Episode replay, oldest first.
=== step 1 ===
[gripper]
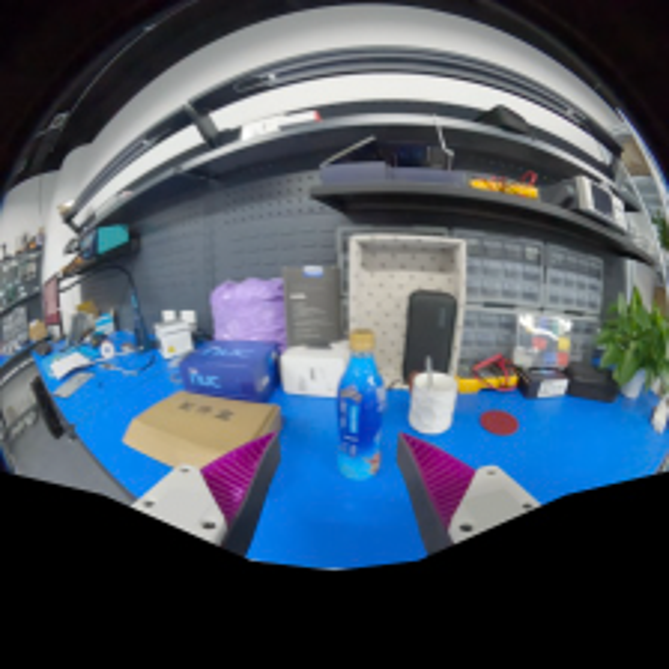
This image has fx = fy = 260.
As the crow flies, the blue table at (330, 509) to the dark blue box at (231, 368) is 13.2 in.
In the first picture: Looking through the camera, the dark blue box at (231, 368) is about 19.7 in away.
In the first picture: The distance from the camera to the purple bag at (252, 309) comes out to 25.9 in.
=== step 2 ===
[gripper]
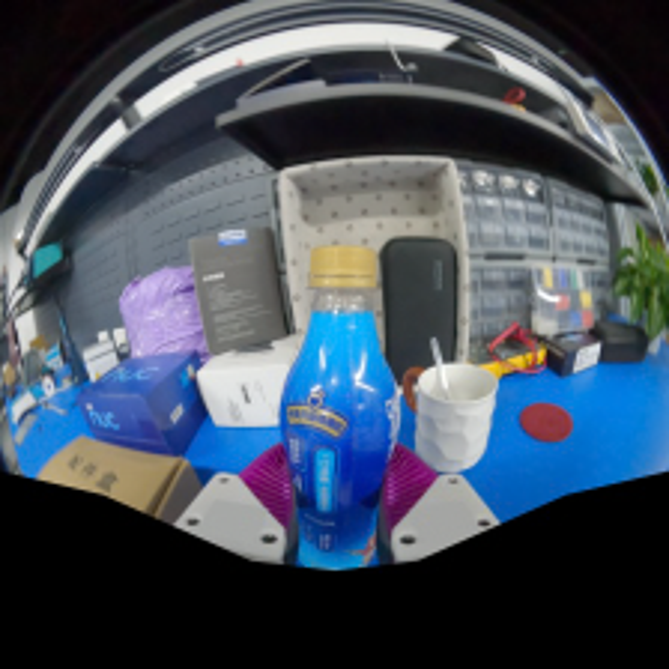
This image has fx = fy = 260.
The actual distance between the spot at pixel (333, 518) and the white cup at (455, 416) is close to 5.8 in.
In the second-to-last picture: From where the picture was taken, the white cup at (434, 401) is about 16.1 in away.
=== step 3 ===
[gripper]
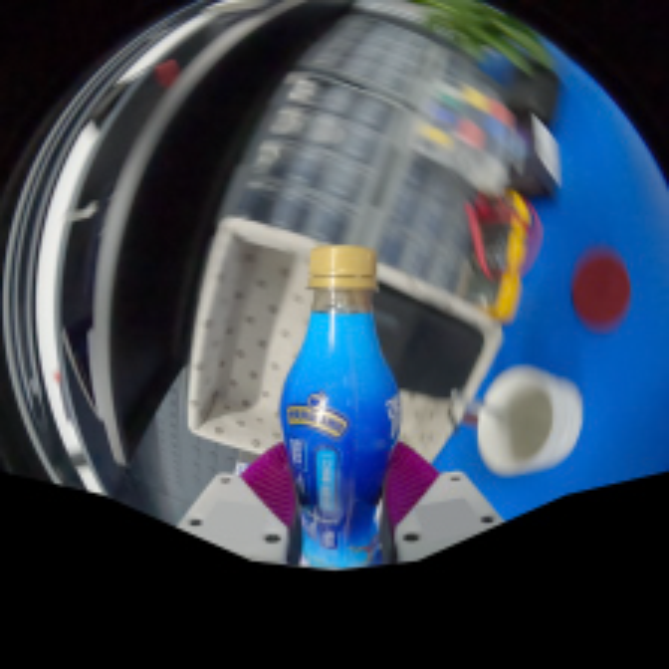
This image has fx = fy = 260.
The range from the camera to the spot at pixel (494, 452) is 6.9 in.
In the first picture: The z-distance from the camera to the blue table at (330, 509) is 11.3 in.
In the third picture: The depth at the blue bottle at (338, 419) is 3.6 in.
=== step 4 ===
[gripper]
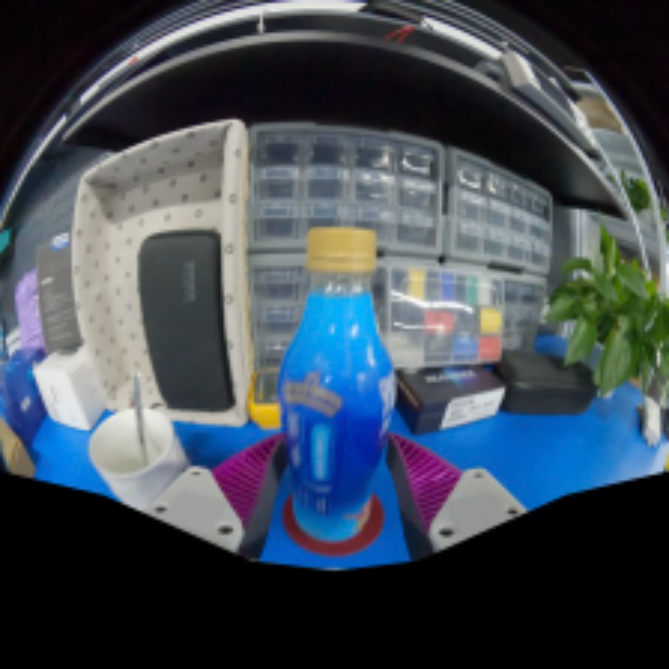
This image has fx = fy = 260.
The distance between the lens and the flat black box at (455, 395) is 11.3 in.
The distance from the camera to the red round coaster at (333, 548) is 6.1 in.
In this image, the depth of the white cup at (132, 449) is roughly 6.3 in.
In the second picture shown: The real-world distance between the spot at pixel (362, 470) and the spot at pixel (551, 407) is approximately 13.7 in.
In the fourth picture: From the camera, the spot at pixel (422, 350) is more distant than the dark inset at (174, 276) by 4.3 in.
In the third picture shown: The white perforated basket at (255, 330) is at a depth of 12.7 in.
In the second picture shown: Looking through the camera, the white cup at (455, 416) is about 8.0 in away.
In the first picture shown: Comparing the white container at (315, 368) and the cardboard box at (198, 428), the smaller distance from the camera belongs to the cardboard box.
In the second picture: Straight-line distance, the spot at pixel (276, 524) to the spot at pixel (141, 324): 19.6 in.
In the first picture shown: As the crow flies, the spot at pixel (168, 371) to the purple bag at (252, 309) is 14.5 in.
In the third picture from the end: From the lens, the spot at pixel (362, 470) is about 3.8 in away.
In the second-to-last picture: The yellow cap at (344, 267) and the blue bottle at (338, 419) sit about 2.2 in from each other.
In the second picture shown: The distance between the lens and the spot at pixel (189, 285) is 16.0 in.
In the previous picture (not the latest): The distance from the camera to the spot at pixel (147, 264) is 9.5 in.
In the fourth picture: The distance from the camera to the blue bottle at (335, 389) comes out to 3.8 in.
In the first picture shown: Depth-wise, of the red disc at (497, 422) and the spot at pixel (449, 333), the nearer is the red disc at (497, 422).
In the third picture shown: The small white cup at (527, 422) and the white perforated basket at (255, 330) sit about 12.5 in from each other.
